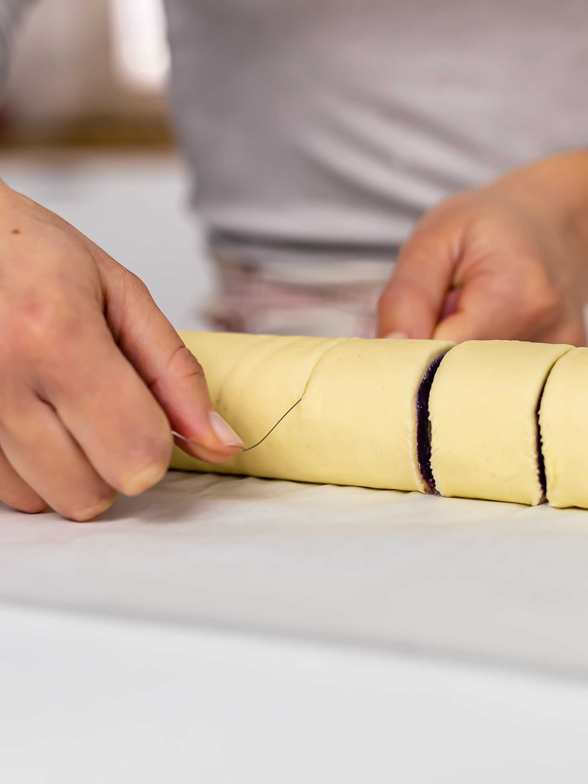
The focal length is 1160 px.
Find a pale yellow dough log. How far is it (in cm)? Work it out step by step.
Location: (327, 412)
Opposite edges: (209, 386), (414, 422)
Apparent span = sqrt((414 - 209)^2 + (422 - 386)^2) = 208 px
Real span: about 6.7 cm
Distance from the camera = focal length * real span / apparent span = 1160 * 6.7 / 208 = 37.4 cm
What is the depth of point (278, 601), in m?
0.295
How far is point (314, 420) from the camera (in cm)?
37.4
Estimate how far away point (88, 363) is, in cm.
31.7
